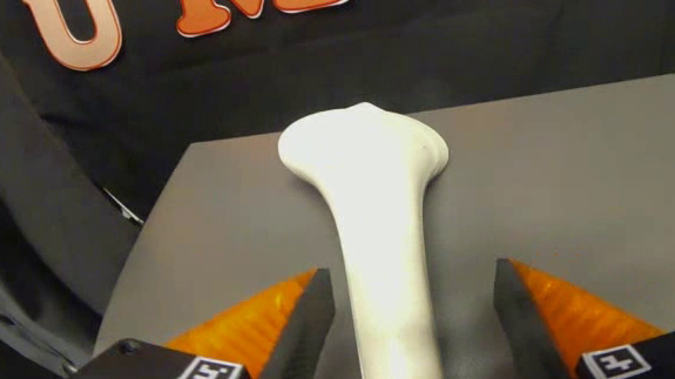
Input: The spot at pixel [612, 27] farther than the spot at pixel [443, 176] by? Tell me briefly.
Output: Around 55.0 centimetres, I think.
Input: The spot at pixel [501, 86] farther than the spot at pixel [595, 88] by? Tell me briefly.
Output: Around 66.1 centimetres, I think.
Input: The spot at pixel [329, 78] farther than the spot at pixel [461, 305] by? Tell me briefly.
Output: Around 68.6 centimetres, I think.
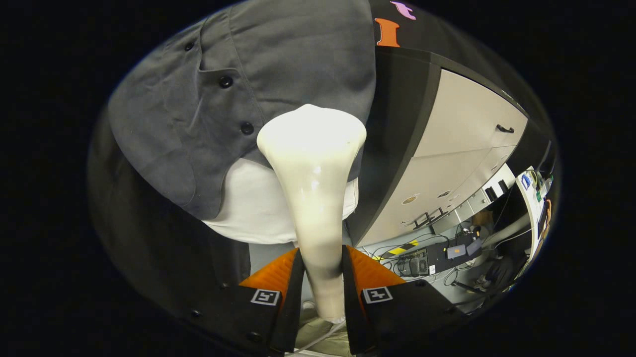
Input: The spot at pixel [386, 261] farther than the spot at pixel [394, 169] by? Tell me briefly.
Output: Around 83.7 centimetres, I think.
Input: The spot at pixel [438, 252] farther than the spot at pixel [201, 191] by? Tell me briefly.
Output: Around 46.0 centimetres, I think.
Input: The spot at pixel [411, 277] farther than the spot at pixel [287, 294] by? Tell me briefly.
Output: Around 74.7 centimetres, I think.
